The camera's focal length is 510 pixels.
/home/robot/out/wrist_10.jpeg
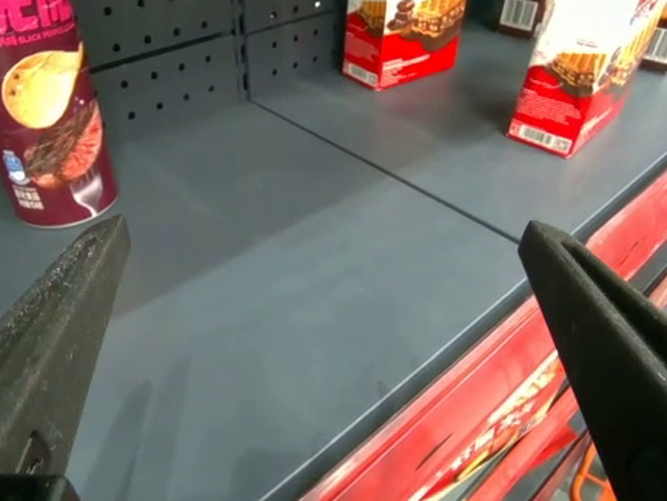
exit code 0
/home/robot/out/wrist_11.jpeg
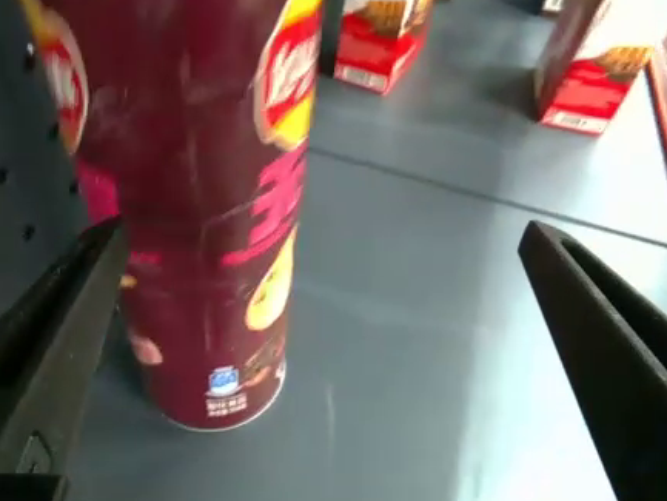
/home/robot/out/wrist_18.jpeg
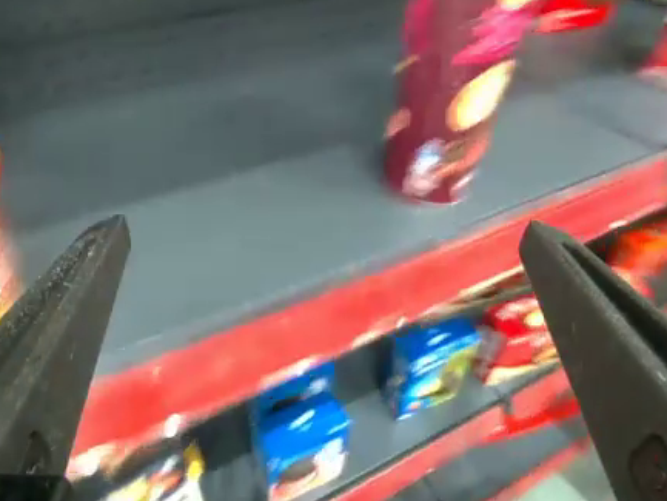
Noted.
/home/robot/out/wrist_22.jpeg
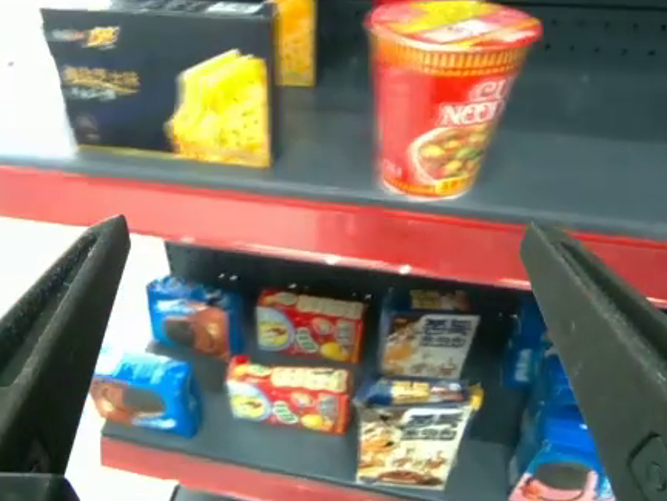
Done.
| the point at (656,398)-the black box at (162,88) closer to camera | the point at (656,398) |
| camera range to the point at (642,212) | 354 mm |
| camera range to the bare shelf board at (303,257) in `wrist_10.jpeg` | 283 mm |
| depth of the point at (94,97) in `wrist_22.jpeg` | 362 mm |
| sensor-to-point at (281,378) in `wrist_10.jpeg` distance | 224 mm |
